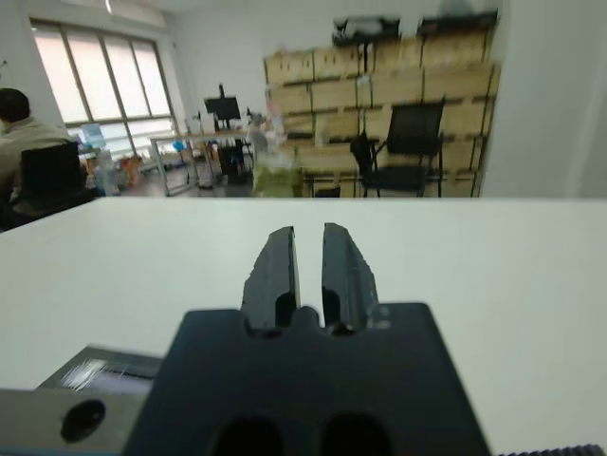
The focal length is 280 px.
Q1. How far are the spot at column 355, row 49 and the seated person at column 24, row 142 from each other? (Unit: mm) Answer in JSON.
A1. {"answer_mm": 2584}

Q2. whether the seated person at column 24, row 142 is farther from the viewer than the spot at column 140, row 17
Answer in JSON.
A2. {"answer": false}

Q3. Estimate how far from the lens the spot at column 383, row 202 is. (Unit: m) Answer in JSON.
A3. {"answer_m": 0.611}

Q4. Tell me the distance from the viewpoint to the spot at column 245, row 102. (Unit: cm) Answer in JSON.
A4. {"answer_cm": 400.8}

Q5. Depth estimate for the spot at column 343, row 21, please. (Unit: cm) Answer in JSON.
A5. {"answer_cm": 249.4}

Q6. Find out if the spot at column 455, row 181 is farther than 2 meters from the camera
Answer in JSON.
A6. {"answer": true}

